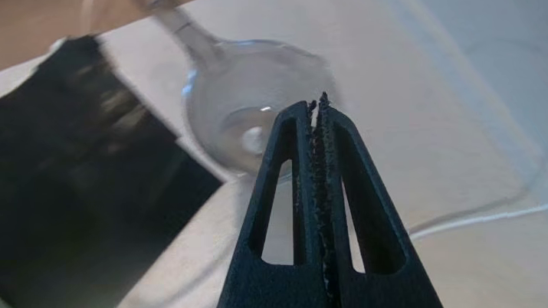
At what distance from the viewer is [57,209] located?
0.51m

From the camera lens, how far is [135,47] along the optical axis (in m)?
0.61

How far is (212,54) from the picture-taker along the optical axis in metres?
0.54

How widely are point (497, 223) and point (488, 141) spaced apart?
0.11 metres

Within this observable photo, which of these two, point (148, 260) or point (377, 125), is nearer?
point (148, 260)

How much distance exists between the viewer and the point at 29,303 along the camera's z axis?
493 mm

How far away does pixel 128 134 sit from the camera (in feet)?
1.84

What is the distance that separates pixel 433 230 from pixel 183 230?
0.979 ft

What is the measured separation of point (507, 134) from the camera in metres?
0.65

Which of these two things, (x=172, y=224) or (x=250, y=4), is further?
(x=250, y=4)

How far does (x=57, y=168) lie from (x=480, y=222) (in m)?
0.50

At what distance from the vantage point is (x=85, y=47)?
57.9 cm

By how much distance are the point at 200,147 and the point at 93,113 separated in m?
0.14

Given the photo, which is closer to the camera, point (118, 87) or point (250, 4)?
point (118, 87)

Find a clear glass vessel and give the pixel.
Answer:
(247,96)

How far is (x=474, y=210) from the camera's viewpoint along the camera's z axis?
2.060ft

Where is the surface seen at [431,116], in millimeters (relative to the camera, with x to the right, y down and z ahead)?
(211, -51, 668)

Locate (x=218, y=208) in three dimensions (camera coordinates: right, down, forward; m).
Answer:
(-0.064, 0.063, 0.572)
